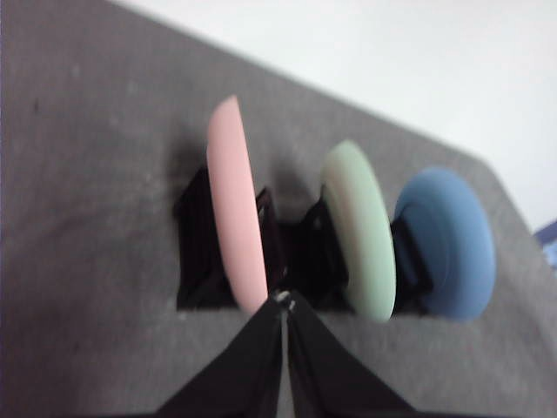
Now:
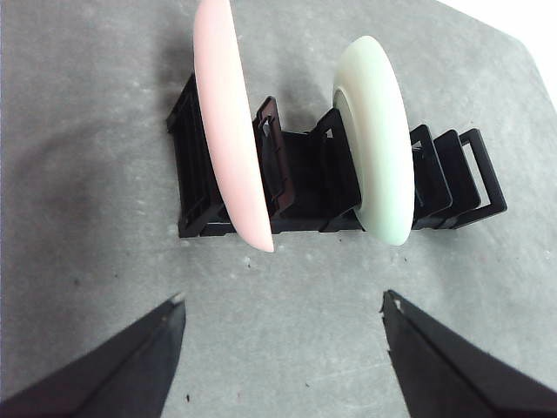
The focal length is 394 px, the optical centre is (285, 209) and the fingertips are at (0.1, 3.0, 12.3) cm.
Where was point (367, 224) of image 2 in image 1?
[354, 301]
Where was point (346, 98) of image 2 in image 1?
[332, 189]
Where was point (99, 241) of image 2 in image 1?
[102, 310]
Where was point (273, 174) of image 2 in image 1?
[267, 253]
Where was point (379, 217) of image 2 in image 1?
[364, 294]
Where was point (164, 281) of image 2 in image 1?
[159, 351]
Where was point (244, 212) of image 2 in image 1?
[245, 275]
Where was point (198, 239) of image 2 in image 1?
[195, 313]
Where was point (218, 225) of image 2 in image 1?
[216, 297]
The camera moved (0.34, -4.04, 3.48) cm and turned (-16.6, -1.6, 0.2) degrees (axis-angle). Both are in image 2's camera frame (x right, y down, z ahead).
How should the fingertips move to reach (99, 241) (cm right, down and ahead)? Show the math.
In image 1: (102, 310)
Lens distortion: small
Without the rotation = (102, 310) rotated by (16.6, 1.6, -0.2) degrees = (121, 194)
Shift in y = 194 - 241 = -47 px
Pixels from centre = 194 - 209 = -15 px
Depth = (focal length * move down - pixels from centre * move ahead) / shift = (394 * (-4.04) - (-15) * 3.48) / (-47) = (-1591.76 - (-52.2)) / (-47) = -1539.56 / (-47) = 32.8 cm
Right of the camera ≈ -15.3 cm
Down from the camera ≈ 2.7 cm
From the fingertips = (right, down, depth) - fingertips = (-15.3, 2.7, 32.8) - (0.1, 3.0, 12.3) = (-15.4, -0.3, 20.5) cm
Between the fingers? no
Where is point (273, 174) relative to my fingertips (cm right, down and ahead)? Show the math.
In image 1: (267, 253)
Lens distortion: small
Without the rotation = (267, 253) rotated by (16.6, 1.6, -0.2) degrees = (278, 138)
Shift in y = 138 - 174 = -36 px
Pixels from centre = 138 - 209 = -71 px
Depth = (focal length * move down - pixels from centre * move ahead) / shift = (394 * (-4.04) - (-71) * 3.48) / (-36) = (-1591.76 - (-247.08)) / (-36) = -1344.68 / (-36) = 37.4 cm
Right of the camera = (x - centre x) * depth / focal length = (273 - 285) * 37.4 / 394 = -1.1 cm
Down from the camera = (y - centre y) * depth / focal length = (174 - 209) * 37.4 / 394 = -3.3 cm
From the fingertips = (right, down, depth) - fingertips = (-1.1, -3.3, 37.4) - (0.1, 3.0, 12.3) = (-1.2, -6.3, 25.1) cm
Between the fingers? no
